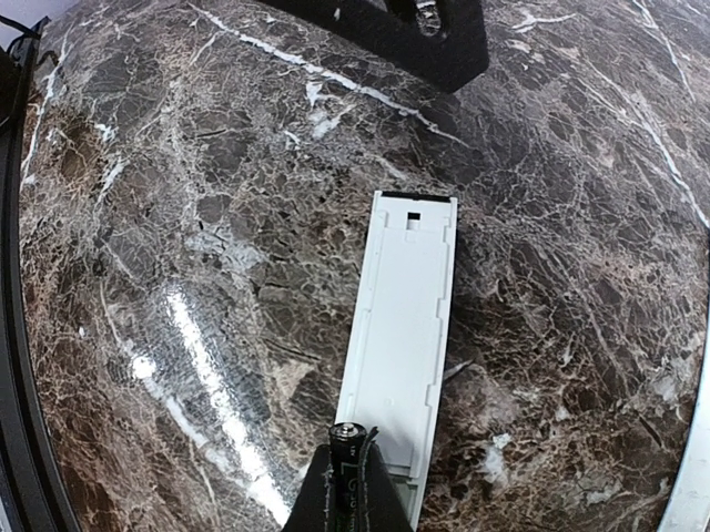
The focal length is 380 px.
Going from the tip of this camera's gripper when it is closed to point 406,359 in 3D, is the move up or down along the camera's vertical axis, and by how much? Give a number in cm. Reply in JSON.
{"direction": "up", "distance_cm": 2.5}

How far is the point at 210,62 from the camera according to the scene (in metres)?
0.21

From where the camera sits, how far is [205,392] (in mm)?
133

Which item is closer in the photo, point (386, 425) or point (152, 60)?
point (386, 425)

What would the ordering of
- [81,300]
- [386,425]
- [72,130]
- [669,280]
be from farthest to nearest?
[72,130]
[81,300]
[669,280]
[386,425]

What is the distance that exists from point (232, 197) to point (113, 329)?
8.2 centimetres

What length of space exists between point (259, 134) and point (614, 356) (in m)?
0.19

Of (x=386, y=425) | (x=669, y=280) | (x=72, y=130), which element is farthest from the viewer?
(x=72, y=130)

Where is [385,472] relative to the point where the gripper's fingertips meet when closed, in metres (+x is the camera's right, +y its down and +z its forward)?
(0.009, -0.006, -0.017)

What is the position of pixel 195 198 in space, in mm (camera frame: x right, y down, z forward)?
(-70, -32, 169)

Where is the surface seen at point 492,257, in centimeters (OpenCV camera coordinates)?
(5.7, -0.4, 14.1)

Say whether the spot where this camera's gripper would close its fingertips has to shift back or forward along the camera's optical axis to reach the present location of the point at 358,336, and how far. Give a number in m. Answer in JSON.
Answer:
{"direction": "forward", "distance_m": 0.017}

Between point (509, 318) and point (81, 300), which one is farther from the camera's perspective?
point (81, 300)

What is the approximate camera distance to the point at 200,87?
204 mm

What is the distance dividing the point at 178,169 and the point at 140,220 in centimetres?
3.3

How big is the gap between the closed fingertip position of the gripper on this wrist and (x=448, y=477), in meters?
0.04

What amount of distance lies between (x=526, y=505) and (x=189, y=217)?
0.598ft

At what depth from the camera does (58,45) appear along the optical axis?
29.1cm

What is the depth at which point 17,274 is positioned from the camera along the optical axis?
0.17 m

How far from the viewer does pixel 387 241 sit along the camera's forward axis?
123 millimetres

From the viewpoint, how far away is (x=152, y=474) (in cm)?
12.2

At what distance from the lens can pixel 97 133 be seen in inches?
8.05

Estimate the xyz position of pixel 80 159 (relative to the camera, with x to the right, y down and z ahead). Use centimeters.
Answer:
(-17.0, -6.9, 19.7)

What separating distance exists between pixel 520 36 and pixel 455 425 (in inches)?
8.90

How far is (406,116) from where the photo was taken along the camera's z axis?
0.567 ft

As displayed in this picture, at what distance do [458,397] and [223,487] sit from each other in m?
0.09

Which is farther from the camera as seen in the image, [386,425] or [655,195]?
[655,195]
